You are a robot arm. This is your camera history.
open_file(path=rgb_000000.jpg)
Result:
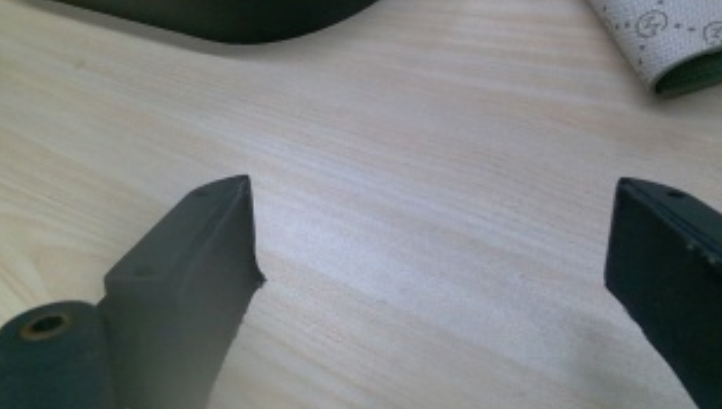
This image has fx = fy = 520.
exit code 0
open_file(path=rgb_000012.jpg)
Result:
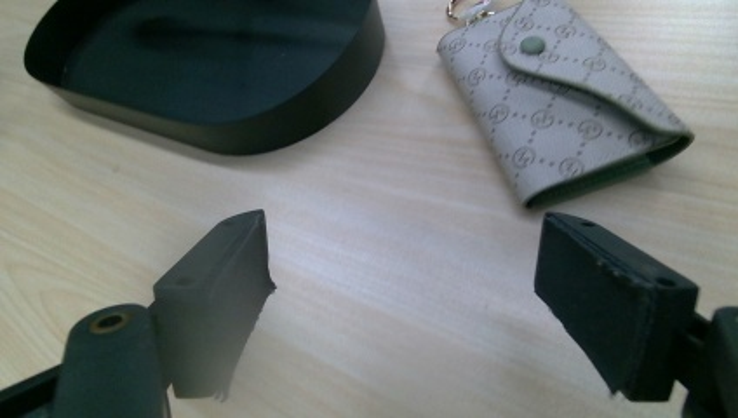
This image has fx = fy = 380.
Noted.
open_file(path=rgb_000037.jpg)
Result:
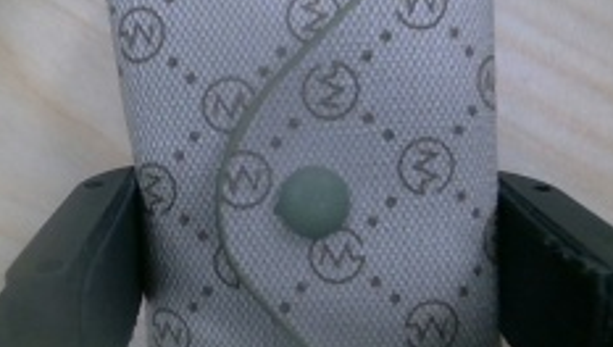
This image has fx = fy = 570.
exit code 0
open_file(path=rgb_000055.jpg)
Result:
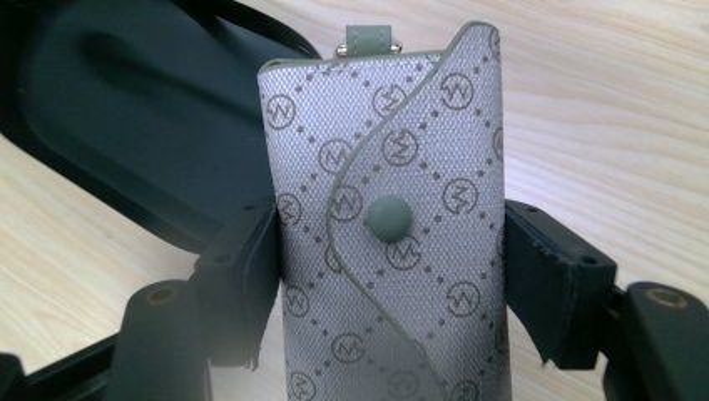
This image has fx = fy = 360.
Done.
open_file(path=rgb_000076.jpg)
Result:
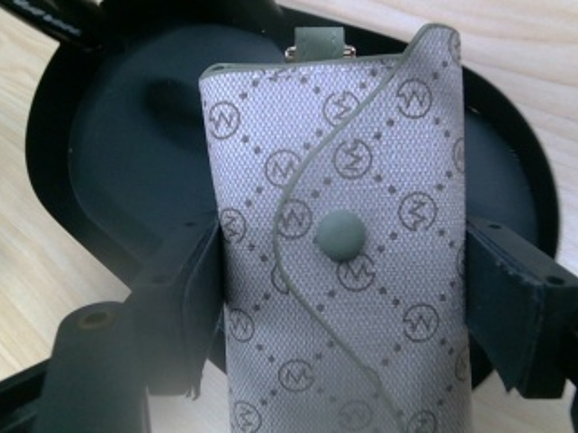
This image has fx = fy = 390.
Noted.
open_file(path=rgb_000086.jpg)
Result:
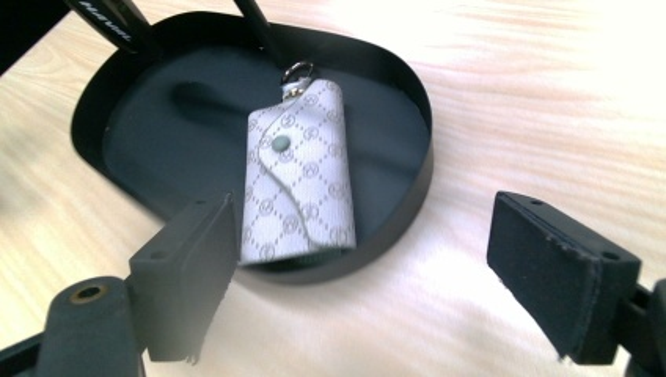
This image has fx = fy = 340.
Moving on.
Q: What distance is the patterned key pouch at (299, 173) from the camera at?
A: ~181 mm
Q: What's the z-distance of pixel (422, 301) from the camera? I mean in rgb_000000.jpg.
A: ~145 mm
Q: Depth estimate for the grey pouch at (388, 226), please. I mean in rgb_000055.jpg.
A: ~80 mm
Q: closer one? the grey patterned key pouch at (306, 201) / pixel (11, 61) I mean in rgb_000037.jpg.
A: the grey patterned key pouch at (306, 201)
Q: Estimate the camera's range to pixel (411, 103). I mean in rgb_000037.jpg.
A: ~78 mm
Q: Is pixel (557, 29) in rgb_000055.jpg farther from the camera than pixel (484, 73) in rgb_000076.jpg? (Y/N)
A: Y
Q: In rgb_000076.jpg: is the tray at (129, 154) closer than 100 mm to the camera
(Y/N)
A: N
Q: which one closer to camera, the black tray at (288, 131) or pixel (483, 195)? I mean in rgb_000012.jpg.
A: pixel (483, 195)
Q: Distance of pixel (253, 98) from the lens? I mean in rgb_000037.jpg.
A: ~79 mm
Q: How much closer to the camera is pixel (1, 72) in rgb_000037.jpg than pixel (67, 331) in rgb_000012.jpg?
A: 83 mm
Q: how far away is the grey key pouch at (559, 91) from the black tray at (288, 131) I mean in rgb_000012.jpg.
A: ~129 mm
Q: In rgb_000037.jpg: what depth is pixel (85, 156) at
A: ~111 mm
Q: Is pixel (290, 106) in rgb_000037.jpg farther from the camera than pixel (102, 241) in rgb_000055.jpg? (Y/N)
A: N
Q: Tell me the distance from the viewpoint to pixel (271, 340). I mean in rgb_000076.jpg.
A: ~87 mm
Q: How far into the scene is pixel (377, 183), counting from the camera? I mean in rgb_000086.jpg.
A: ~190 mm
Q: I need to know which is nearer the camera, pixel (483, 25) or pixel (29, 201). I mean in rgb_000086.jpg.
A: pixel (483, 25)
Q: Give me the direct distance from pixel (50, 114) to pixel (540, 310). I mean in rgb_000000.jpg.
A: ~220 mm
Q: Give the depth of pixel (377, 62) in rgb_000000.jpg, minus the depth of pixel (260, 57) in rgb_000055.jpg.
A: -54 mm
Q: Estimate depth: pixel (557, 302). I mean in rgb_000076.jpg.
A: ~64 mm
